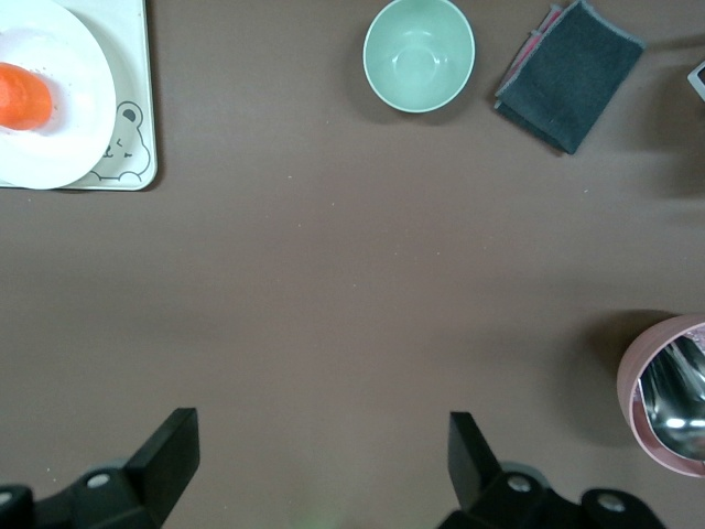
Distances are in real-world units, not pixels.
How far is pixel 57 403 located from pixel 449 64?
0.730 m

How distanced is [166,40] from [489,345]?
57.1 cm

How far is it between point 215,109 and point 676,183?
57.9cm

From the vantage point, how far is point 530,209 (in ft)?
1.758

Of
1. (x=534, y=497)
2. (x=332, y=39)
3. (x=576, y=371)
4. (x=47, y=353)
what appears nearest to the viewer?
(x=534, y=497)

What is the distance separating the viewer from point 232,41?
519 millimetres

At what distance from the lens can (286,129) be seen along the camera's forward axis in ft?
1.760

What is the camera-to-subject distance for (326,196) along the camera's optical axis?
0.551 metres

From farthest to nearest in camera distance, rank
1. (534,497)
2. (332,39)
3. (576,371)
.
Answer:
(576,371) > (332,39) > (534,497)

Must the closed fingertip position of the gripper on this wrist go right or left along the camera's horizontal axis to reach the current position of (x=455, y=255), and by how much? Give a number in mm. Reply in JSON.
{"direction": "right", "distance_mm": 141}

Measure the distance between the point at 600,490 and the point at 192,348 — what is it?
58.8cm

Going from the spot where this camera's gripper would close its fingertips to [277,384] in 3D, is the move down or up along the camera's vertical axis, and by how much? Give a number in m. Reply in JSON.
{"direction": "down", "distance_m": 0.110}

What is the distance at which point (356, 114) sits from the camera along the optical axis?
1.727 ft

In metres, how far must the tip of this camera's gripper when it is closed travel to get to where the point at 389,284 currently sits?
0.411

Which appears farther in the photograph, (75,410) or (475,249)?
(75,410)

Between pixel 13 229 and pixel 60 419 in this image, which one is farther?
pixel 60 419

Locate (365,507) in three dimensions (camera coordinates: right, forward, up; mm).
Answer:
(15, 644, -367)

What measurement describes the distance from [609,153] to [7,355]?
878 millimetres

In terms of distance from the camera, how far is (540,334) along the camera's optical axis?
1.867 feet

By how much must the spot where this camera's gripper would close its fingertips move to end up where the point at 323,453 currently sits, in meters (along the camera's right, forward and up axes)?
(-0.037, 0.466, -0.218)

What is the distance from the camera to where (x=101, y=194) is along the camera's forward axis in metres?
0.569

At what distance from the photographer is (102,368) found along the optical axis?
2.041 feet

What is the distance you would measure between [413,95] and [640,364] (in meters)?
0.402

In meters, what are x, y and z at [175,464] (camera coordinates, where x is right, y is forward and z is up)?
(-0.056, 0.131, -0.061)

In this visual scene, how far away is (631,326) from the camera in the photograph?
558 millimetres

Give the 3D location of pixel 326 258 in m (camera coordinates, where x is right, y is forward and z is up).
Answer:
(-0.038, 0.568, 0.010)

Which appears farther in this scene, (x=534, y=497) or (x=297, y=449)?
(x=297, y=449)
